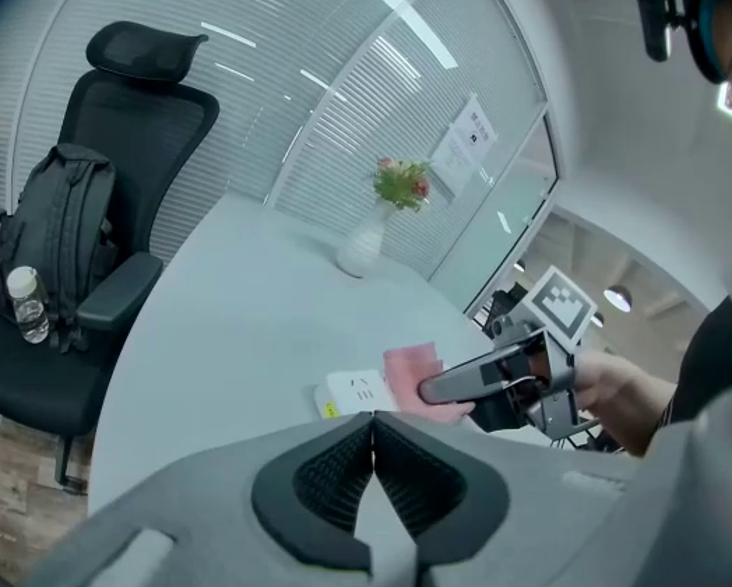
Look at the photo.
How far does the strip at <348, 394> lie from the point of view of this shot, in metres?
0.171 metres
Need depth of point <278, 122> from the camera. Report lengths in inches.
24.0 inches
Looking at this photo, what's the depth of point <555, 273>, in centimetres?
16.4 centimetres
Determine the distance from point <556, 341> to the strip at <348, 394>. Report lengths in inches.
7.5 inches
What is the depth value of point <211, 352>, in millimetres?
162 millimetres
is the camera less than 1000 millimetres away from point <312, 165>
yes
